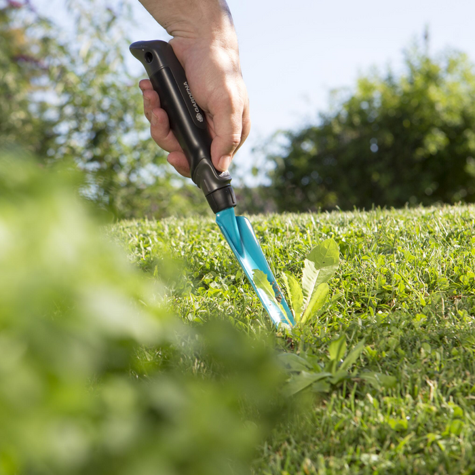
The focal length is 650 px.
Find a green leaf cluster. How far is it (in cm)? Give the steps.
Location: (329, 369)
Edge pixels: (288, 370), (391, 376)
Apparent size = √((391 - 288)² + (376 - 370)²) = 103 px
True size ≈ 7.3 cm
Depth = focal length · true size / apparent size = 650 · 7.3 / 103 = 46.1 cm
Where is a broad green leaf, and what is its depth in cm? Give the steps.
Location: (319, 268)
Edge pixels: (302, 311), (333, 239)
Apparent size = √((333 - 302)² + (311 - 239)²) = 78 px
True size ≈ 6.8 cm
Depth = focal length · true size / apparent size = 650 · 6.8 / 78 = 56.7 cm
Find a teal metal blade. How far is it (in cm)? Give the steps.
Location: (252, 260)
Edge pixels: (225, 209), (288, 326)
Apparent size = √((288 - 225)² + (326 - 209)²) = 133 px
True size ≈ 11.8 cm
Depth = focal length · true size / apparent size = 650 · 11.8 / 133 = 57.7 cm
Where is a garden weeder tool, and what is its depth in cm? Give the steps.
Location: (203, 167)
Edge pixels: (148, 43), (283, 324)
Apparent size = √((283 - 148)² + (324 - 43)²) = 312 px
True size ≈ 28.1 cm
Depth = focal length · true size / apparent size = 650 · 28.1 / 312 = 58.5 cm
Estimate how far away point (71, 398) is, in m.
0.27
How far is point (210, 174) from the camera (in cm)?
57.1
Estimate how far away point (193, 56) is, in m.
0.59
